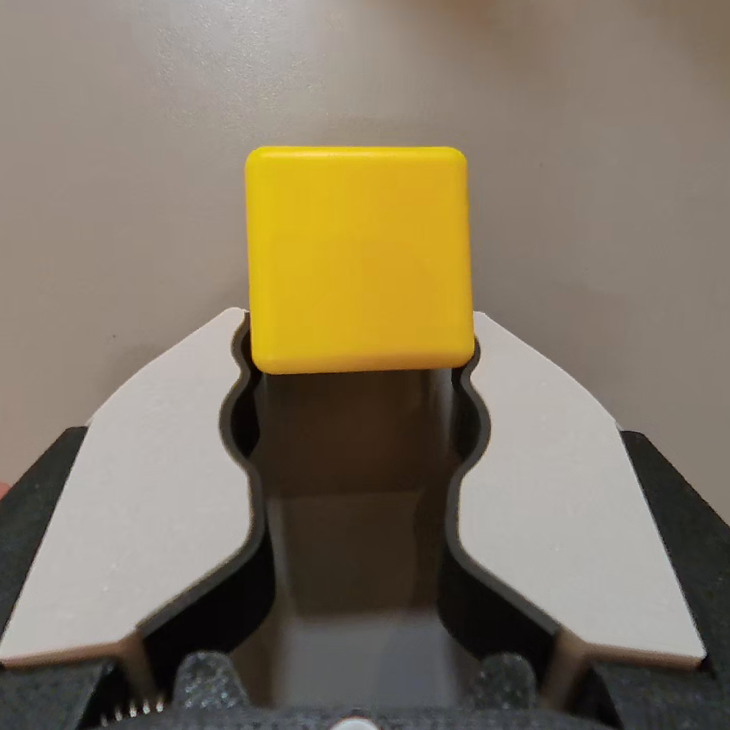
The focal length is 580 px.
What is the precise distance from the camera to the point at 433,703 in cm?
13.4

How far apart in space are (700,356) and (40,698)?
0.16m

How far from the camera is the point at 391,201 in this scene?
0.11 m

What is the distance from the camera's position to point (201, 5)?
0.528 feet

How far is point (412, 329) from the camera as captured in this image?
0.11 m

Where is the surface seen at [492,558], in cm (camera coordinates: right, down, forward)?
(1.6, 2.4, 7.2)

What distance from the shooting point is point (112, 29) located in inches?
6.17

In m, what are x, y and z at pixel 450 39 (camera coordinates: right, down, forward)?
(0.025, -0.094, 0.167)

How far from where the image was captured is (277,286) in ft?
0.35

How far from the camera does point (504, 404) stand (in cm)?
9.7

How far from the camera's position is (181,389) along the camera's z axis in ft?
0.33

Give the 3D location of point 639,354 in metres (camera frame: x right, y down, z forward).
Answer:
(0.074, -0.003, 0.156)

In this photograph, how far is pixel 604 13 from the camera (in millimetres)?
174

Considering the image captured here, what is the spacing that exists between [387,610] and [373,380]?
55 mm
